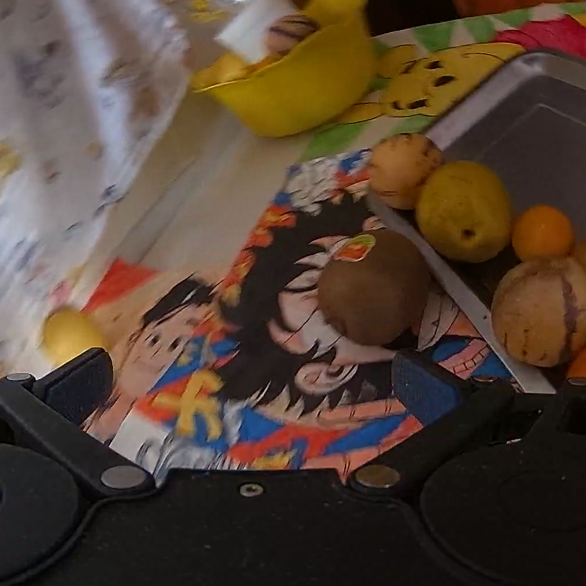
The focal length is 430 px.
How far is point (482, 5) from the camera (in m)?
0.573
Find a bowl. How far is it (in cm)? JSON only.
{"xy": [299, 80], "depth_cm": 37.8}
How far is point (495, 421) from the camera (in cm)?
7.1
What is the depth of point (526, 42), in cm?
33.9
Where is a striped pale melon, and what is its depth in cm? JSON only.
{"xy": [543, 311], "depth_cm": 13.4}
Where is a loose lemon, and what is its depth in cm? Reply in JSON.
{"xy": [69, 335], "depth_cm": 34.0}
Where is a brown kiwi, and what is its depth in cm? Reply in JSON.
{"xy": [373, 295], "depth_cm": 20.1}
